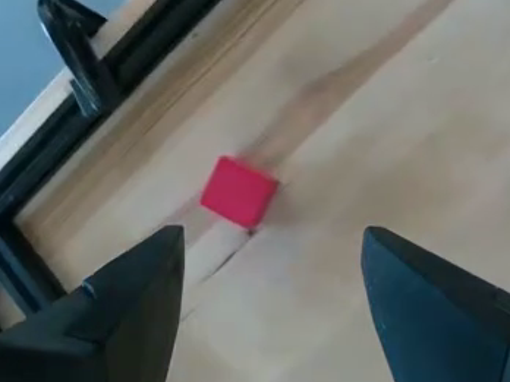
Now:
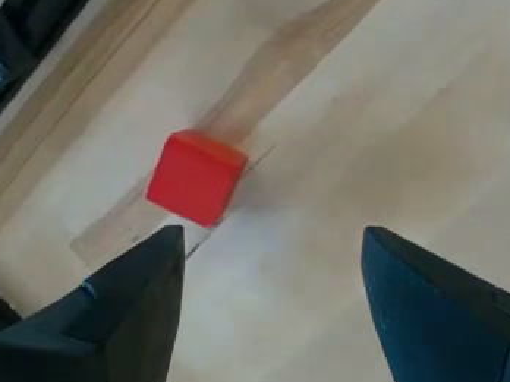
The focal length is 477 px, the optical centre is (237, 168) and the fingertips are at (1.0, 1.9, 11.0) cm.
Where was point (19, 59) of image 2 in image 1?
[111, 96]
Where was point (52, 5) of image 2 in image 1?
[139, 59]
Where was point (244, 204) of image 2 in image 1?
[275, 218]
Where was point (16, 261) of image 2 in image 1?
[82, 260]
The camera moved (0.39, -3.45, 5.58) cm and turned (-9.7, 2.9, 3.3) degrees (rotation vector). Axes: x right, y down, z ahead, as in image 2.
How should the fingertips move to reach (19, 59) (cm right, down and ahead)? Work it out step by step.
In image 1: (111, 96)
Lens distortion: small
Corrected for the turn = (111, 96) rotated by (9.7, -2.9, -3.3) degrees = (72, 17)
Parallax in x = 72 - 19 = 53 px
Pixels from centre = 72 - 237 = -165 px
Depth = (focal length × move right - pixels from centre × move ahead) / parallax = (477 × 0.39 - (-165) × 5.58) / 53 = (186.03 - (-920.7)) / 53 = 1106.73 / 53 = 20.9 cm
Right of the camera = (x - centre x) × depth / focal length = (19 - 237) × 20.9 / 477 = -9.6 cm
Down from the camera = (y - centre y) × depth / focal length = (59 - 168) × 20.9 / 477 = -4.8 cm
Offset = (right, down, depth) - fingertips = (-9.6, -4.8, 20.9) - (1.0, 1.9, 11.0) = (-10.6, -6.7, 9.9) cm
Would closing now pinch that exact spot? no
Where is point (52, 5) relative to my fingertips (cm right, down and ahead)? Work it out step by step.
In image 1: (139, 59)
Lens distortion: small
Corrected for the turn = (139, 59) rotated by (9.7, -2.9, -3.3) degrees = (98, -25)
Parallax in x = 98 - 52 = 46 px
Pixels from centre = 98 - 237 = -139 px
Depth = (focal length × move right - pixels from centre × move ahead) / parallax = (477 × 0.39 - (-139) × 5.58) / 46 = (186.03 - (-775.62)) / 46 = 961.65 / 46 = 20.9 cm
Right of the camera = (x - centre x) × depth / focal length = (52 - 237) × 20.9 / 477 = -8.1 cm
Down from the camera = (y - centre y) × depth / focal length = (5 - 168) × 20.9 / 477 = -7.1 cm
Offset = (right, down, depth) - fingertips = (-8.1, -7.1, 20.9) - (1.0, 1.9, 11.0) = (-9.1, -9.0, 9.9) cm
Would closing now pinch that exact spot? no
